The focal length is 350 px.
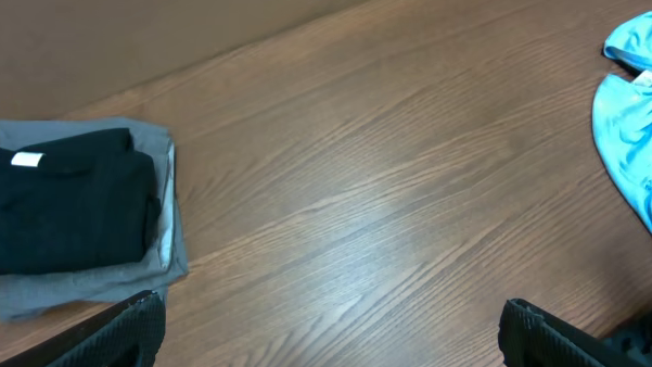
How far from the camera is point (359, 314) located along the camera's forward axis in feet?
1.689

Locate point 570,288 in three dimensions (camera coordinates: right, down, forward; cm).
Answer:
(37.2, 15.9, 52.1)

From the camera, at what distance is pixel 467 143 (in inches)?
24.54

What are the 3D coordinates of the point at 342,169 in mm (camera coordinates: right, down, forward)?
(28, -23, 608)

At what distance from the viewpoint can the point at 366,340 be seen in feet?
1.642

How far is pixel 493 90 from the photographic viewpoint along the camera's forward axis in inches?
26.27

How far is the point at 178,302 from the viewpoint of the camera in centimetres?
52.8

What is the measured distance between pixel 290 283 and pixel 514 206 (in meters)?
0.386

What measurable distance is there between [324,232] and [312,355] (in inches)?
7.06

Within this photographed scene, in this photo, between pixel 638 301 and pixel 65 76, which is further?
pixel 65 76

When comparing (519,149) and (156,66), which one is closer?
(519,149)

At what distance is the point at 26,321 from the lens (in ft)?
1.710

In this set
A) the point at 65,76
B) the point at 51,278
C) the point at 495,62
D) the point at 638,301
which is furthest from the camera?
the point at 495,62

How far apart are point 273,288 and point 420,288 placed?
22.1 cm

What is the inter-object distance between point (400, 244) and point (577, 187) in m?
0.325

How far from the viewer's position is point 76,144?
0.511 meters

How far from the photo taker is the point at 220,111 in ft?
2.172

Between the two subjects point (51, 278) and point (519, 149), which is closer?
point (51, 278)

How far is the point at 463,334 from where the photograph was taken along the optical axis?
1.639 feet

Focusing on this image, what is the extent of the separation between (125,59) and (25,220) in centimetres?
33.0

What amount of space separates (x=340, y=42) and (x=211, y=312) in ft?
1.819

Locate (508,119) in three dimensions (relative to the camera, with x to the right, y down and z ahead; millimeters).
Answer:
(337, -117, 641)

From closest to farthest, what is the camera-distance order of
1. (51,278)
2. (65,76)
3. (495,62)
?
(51,278) < (65,76) < (495,62)
